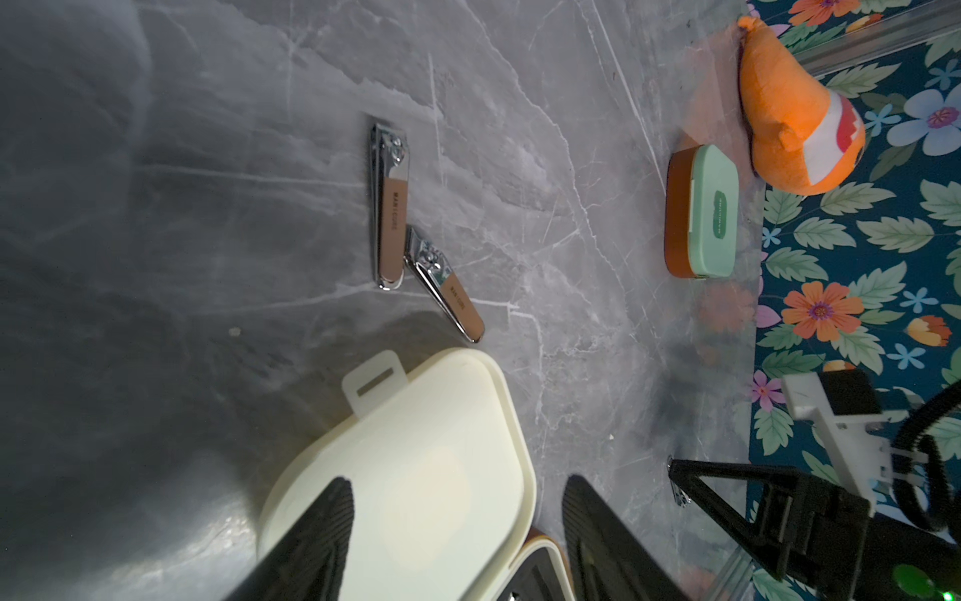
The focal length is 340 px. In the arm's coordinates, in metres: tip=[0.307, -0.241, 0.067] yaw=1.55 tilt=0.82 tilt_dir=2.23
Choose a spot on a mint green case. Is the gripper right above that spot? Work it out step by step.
Mint green case: pixel (712, 210)
Going straight down, the gripper lands at: (391, 444)
Gap right in the picture ≈ 0.304 m
Gap up in the picture ≈ 0.130 m
Picture right, in the arm's axes = (cos(yaw), sin(yaw)) = (cos(1.55), sin(1.55)) = (0.021, 1.000)
Picture up, in the arm's axes = (-sin(yaw), cos(yaw)) = (-1.000, 0.021)
Move = gap right × picture right + gap up × picture up = 0.304 × (0.021, 1.000) + 0.130 × (-1.000, 0.021) = (-0.124, 0.307) m
New position = tip + move = (0.307, -0.241) + (-0.124, 0.307) = (0.183, 0.066) m
Distance to move = √((-0.124)² + 0.307²) = 0.331 m
Lined up (within 0.02 m)? 0.331 ≥ 0.02, so no
